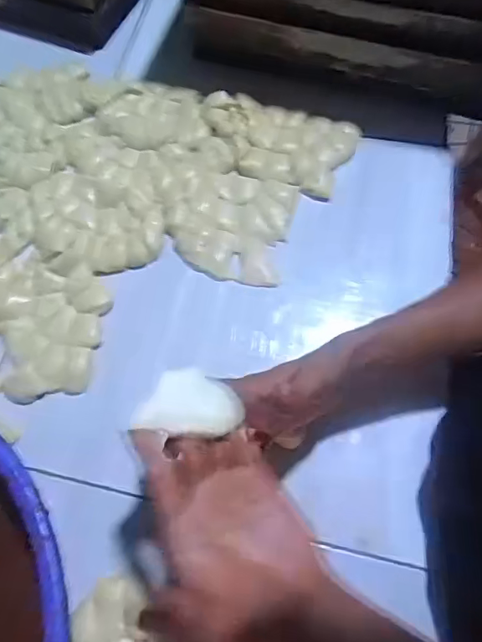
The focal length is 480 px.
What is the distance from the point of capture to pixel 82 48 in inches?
28.50

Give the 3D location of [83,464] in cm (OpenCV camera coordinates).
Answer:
(-16.7, 14.5, 53.2)

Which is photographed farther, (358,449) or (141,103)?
(141,103)

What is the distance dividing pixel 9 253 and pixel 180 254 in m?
0.223

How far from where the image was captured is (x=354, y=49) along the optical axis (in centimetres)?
56.3

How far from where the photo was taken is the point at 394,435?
1.711ft

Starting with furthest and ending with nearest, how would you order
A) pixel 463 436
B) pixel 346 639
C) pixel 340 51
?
pixel 340 51 > pixel 463 436 > pixel 346 639

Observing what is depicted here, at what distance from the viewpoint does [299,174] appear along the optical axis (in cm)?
61.3

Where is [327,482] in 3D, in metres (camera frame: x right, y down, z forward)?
(0.084, 0.153, 0.508)

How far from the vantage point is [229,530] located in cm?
32.4

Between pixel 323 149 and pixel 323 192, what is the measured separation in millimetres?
63

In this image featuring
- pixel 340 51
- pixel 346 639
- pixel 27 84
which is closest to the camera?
pixel 346 639

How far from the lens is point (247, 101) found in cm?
63.9

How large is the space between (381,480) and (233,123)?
47.0 cm

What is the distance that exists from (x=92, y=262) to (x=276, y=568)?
402 mm

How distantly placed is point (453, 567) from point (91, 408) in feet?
1.250

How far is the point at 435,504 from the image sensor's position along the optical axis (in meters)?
0.491

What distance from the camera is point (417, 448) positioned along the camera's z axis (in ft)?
1.708

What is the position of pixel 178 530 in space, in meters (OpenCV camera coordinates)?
(-0.038, 0.123, 0.315)

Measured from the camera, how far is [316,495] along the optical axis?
1.651 feet

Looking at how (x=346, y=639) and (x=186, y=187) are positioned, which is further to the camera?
(x=186, y=187)

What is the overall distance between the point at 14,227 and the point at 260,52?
0.413 metres

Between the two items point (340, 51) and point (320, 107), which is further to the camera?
point (320, 107)
